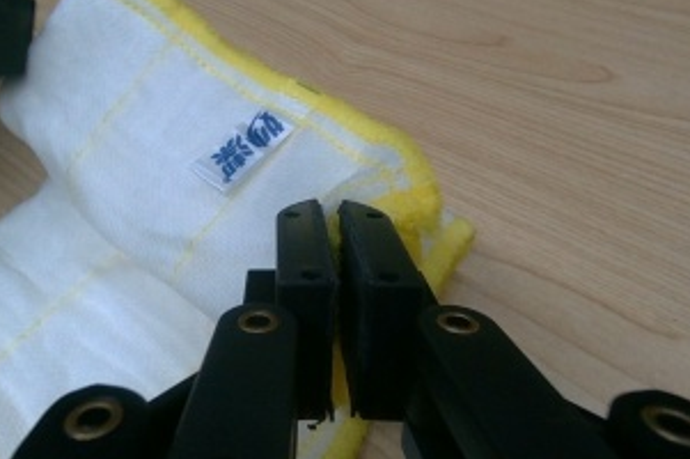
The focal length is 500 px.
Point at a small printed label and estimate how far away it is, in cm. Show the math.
Pixel: (223, 168)
Edge pixels: (207, 179), (281, 120)
Apparent size = sqrt((281 - 207)^2 + (179 - 120)^2) = 95 px
Physical size ≈ 2.1 cm
Distance from the camera = focal length * physical size / apparent size = 500 * 2.1 / 95 = 11.1 cm
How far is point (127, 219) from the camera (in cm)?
11.6
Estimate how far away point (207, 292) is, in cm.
10.3
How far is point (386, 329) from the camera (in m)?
0.074
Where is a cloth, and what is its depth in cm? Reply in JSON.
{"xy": [184, 141], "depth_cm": 11.9}
